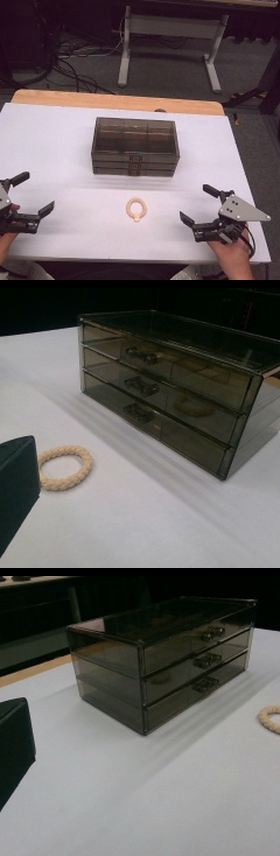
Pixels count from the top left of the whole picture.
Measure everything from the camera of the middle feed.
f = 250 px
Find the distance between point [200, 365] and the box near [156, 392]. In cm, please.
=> 5.8 centimetres
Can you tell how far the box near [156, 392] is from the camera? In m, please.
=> Around 0.256 metres.
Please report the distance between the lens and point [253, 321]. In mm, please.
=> It's about 1773 millimetres away.
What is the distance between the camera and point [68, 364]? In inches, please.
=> It's about 18.0 inches away.
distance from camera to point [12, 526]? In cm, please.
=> Somewhere near 7.1 centimetres.
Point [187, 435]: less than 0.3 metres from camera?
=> yes
